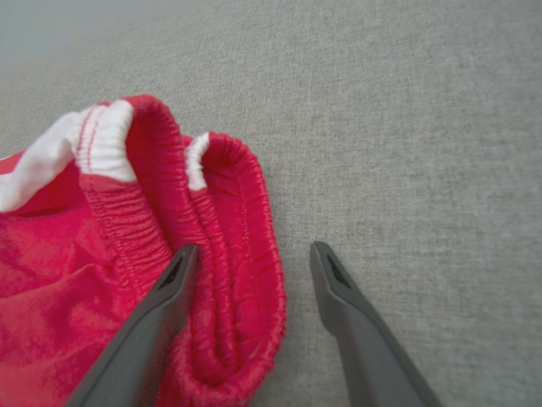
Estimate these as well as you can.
garment pixel: (31, 254)
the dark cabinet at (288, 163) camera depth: Not in frame
